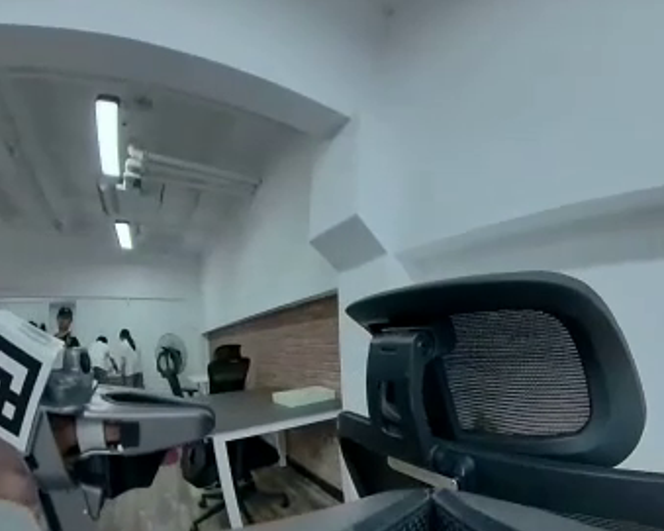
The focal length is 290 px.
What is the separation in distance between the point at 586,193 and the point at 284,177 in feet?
7.803

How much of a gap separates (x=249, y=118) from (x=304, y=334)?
2070mm

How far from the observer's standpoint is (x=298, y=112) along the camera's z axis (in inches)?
56.04

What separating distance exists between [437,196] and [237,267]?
9.394 feet

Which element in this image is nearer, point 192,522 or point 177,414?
point 177,414

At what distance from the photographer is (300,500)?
65.97 inches

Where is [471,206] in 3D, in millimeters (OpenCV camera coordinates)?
(447, -216, 939)

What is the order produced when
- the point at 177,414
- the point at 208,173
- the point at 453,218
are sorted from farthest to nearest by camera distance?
the point at 208,173 > the point at 453,218 > the point at 177,414

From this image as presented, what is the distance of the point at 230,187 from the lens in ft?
11.528

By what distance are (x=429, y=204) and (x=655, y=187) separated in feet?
2.442

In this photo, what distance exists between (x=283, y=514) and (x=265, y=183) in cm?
283.8

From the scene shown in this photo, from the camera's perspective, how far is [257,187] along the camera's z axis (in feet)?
10.942

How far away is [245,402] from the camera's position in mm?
1988

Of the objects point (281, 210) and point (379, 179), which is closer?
point (379, 179)

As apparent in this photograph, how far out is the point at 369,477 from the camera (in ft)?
1.245

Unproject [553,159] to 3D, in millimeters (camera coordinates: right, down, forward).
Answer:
(599, -351, 713)

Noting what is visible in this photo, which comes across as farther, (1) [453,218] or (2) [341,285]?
(2) [341,285]

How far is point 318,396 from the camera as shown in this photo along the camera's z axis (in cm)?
178.8

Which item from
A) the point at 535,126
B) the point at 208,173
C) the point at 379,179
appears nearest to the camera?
the point at 535,126

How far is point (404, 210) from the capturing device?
47.52 inches

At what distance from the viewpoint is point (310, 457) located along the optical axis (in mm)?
1971

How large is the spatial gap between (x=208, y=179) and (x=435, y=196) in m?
2.948

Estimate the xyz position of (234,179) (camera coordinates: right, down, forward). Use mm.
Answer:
(-1050, -924, 3367)
